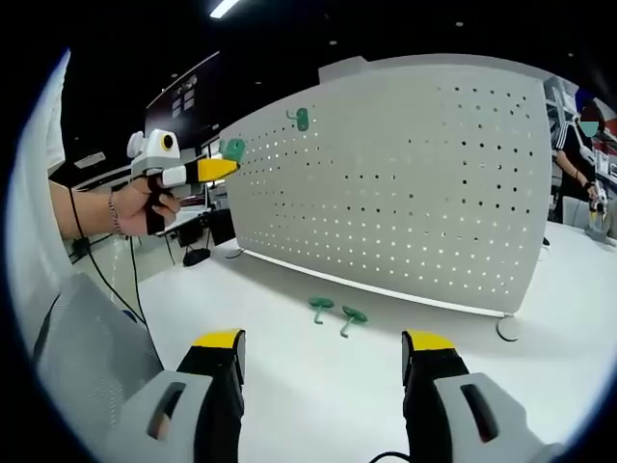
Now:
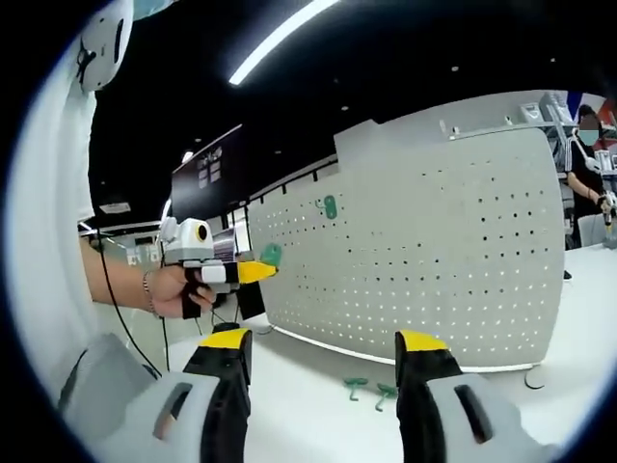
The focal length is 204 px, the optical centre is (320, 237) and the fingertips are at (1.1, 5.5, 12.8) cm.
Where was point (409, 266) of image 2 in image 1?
[381, 197]
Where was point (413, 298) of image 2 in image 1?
[383, 230]
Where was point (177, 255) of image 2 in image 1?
[141, 166]
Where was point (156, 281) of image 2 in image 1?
[121, 198]
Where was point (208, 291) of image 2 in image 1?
[170, 198]
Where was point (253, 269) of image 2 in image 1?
[213, 166]
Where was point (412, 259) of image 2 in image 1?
[384, 191]
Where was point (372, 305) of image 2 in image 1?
[341, 229]
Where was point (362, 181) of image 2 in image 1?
[337, 94]
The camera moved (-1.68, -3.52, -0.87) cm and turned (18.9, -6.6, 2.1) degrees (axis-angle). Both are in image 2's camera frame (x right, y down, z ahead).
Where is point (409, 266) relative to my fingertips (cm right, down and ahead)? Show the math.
Same point in image 1: (381, 197)
Lens distortion: too large to triangulate
Estimated depth ~ 29.6 cm
Right of the camera ~ 13.9 cm
Down from the camera ~ 4.6 cm
Offset = (right, down, depth) - fingertips = (13.9, 4.6, 29.6) - (1.1, 5.5, 12.8) = (12.8, -0.9, 16.8) cm
Is that point where the fingertips would close? no
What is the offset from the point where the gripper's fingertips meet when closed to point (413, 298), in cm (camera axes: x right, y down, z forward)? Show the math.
Same point in image 1: (383, 230)
Lens distortion: too large to triangulate
Estimated depth ~ 29.5 cm
Right of the camera ~ 15.0 cm
Down from the camera ~ 9.9 cm
Offset = (right, down, depth) - fingertips = (15.0, 9.9, 29.5) - (1.1, 5.5, 12.8) = (13.9, 4.4, 16.7) cm
Is that point where the fingertips would close? no
